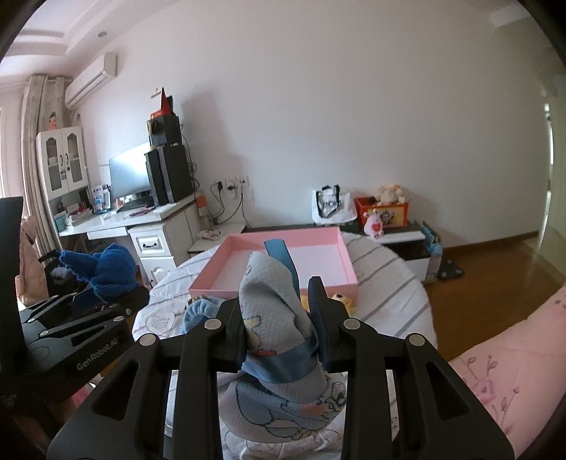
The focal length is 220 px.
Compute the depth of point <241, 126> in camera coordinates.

134.9 centimeters.

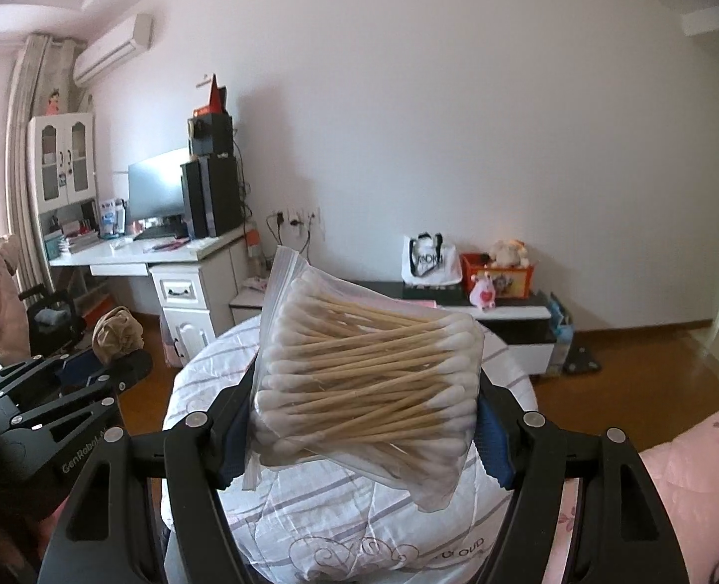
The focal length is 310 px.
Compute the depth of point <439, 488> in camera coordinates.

8.3 centimeters.

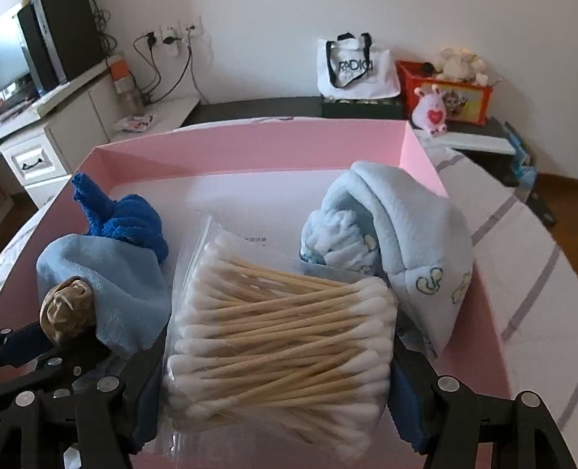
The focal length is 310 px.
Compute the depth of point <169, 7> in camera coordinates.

85.2 centimeters.

